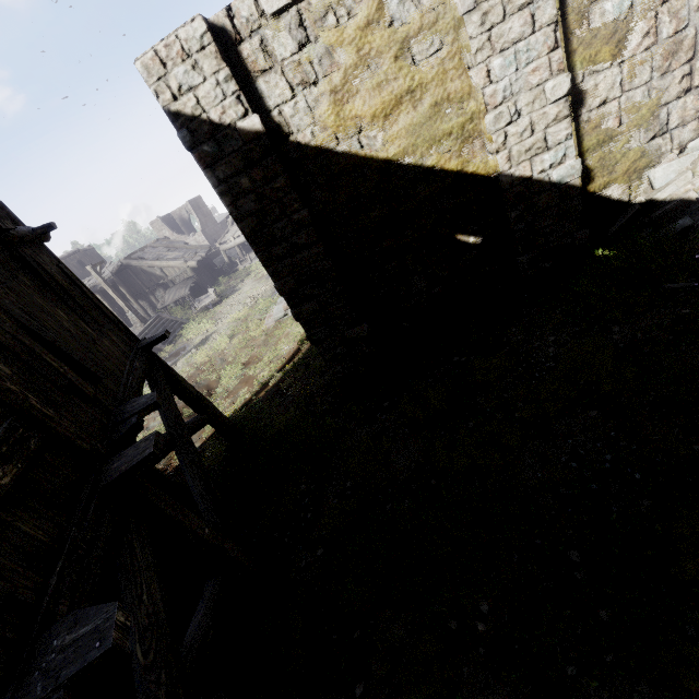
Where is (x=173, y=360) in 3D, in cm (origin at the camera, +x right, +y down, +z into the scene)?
(-1004, 65, 1989)

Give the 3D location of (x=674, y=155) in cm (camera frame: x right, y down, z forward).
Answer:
(592, -353, 637)

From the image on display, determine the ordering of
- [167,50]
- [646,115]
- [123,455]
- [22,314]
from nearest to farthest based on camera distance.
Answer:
[123,455], [22,314], [167,50], [646,115]

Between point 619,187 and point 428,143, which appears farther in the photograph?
point 619,187

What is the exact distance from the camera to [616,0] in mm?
5336

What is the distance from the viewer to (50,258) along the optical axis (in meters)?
6.54

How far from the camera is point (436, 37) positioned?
5.49 meters

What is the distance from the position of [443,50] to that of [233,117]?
354cm

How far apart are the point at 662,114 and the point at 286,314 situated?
46.5ft

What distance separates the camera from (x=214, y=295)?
25.5 m

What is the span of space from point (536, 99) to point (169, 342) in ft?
75.4

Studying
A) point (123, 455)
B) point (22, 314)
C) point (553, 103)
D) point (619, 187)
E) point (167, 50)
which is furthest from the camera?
point (619, 187)

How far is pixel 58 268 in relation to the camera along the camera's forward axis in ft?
21.6

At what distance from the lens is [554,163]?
20.2 ft

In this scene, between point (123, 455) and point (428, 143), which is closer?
point (123, 455)

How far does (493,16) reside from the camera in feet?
16.8

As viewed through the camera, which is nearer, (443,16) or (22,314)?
(22,314)

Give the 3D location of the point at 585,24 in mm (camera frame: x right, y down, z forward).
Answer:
(3697, -5081, 5465)

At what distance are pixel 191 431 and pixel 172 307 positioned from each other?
2927cm

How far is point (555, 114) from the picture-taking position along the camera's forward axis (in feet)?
19.0

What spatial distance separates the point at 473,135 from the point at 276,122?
344 centimetres

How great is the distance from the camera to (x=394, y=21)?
5.38 metres

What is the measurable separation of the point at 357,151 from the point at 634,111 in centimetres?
482
